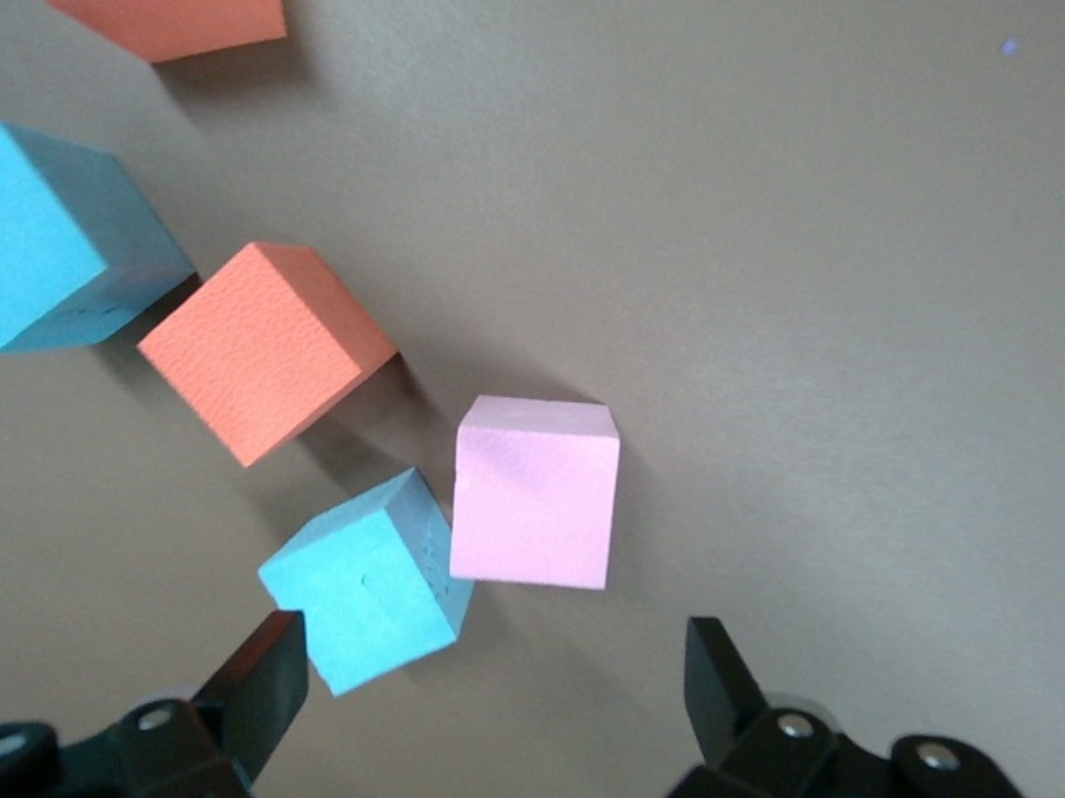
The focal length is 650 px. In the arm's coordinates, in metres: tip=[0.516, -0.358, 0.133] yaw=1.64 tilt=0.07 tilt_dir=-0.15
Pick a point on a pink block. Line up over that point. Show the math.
Pink block: at (538, 492)
Where the gripper would land: (513, 538)
Error right in the picture ≈ 0.010 m
Error up in the picture ≈ 0.017 m
Picture right, in the arm's axes = (cos(yaw), sin(yaw)) = (cos(1.64), sin(1.64)) = (-0.069, 0.998)
Picture up, in the arm's axes = (-sin(yaw), cos(yaw)) = (-0.998, -0.069)
Move = error right · picture right + error up · picture up = 0.010 · (-0.069, 0.998) + 0.017 · (-0.998, -0.069) = (-0.018, 0.009) m
Goal = tip + move = (0.516, -0.358) + (-0.018, 0.009) = (0.498, -0.349) m
Length of the move = √((-0.018)² + 0.009²) = 0.02012 m
Lined up already (within 0.02 m)? 0.02012 ≥ 0.02, so no
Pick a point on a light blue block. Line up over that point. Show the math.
Light blue block: at (368, 579)
Where the gripper would land: (513, 538)
Error right in the picture ≈ -0.057 m
Error up in the picture ≈ -0.018 m
Picture right, in the arm's axes = (cos(yaw), sin(yaw)) = (cos(1.64), sin(1.64)) = (-0.069, 0.998)
Picture up, in the arm's axes = (-sin(yaw), cos(yaw)) = (-0.998, -0.069)
Move = error right · picture right + error up · picture up = -0.057 · (-0.069, 0.998) + (-0.018) · (-0.998, -0.069) = (0.022, -0.056) m
Goal = tip + move = (0.516, -0.358) + (0.022, -0.056) = (0.538, -0.414) m
Length of the move = √(0.022² + (-0.056)²) = 0.060 m
Lined up already (within 0.02 m)? 0.060 ≥ 0.02, so no
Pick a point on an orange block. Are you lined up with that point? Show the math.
Orange block: at (268, 349)
Where the gripper would land: (513, 538)
Error right in the picture ≈ -0.087 m
Error up in the picture ≈ 0.072 m
Picture right, in the arm's axes = (cos(yaw), sin(yaw)) = (cos(1.64), sin(1.64)) = (-0.069, 0.998)
Picture up, in the arm's axes = (-sin(yaw), cos(yaw)) = (-0.998, -0.069)
Move = error right · picture right + error up · picture up = -0.087 · (-0.069, 0.998) + 0.072 · (-0.998, -0.069) = (-0.066, -0.092) m
Goal = tip + move = (0.516, -0.358) + (-0.066, -0.092) = (0.450, -0.450) m
Length of the move = √((-0.066)² + (-0.092)²) = 0.113 m
Lined up (within 0.02 m)? 0.113 ≥ 0.02, so no
